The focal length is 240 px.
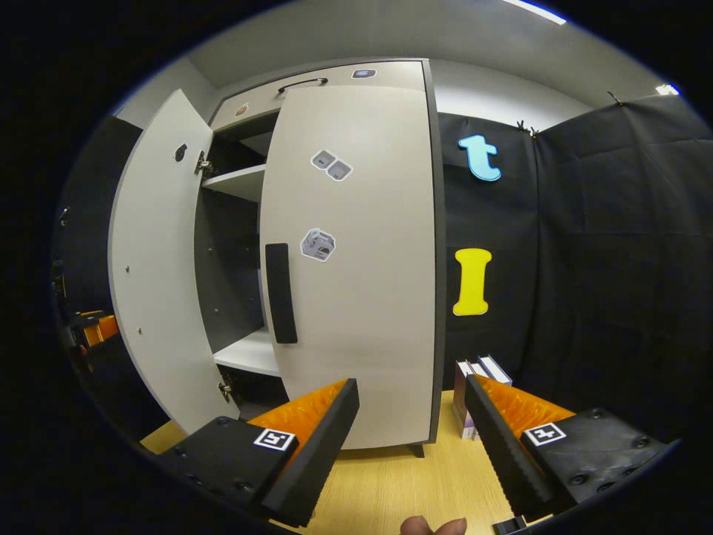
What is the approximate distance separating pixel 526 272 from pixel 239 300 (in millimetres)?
1182

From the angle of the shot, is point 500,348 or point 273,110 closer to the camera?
point 273,110

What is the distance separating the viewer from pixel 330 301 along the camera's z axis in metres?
0.310

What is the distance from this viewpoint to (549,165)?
0.780 meters

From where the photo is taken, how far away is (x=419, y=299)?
0.314m

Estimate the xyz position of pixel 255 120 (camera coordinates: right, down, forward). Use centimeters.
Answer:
(-26.0, -38.4, 42.7)

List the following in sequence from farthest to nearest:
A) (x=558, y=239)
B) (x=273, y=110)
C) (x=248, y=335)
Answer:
(x=558, y=239), (x=248, y=335), (x=273, y=110)

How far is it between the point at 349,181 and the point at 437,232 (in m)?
0.144

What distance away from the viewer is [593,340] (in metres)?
0.544

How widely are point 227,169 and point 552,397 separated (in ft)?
5.374

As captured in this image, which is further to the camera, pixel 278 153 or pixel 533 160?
pixel 533 160

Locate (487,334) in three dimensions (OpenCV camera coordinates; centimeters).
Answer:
(61.6, 37.1, 97.3)

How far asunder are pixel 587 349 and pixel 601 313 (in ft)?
0.642

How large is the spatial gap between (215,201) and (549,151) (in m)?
1.396

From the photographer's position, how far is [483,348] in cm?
98.2

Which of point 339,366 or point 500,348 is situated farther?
point 500,348

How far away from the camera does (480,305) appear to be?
37.80 inches

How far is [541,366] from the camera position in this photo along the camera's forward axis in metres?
0.825

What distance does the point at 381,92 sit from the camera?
11.53 inches

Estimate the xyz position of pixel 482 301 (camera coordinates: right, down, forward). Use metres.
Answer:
(0.563, 0.175, 0.957)

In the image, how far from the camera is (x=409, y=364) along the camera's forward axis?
317 millimetres

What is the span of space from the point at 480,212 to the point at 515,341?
0.762 m

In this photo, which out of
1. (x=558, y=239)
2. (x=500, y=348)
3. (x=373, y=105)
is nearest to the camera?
(x=373, y=105)
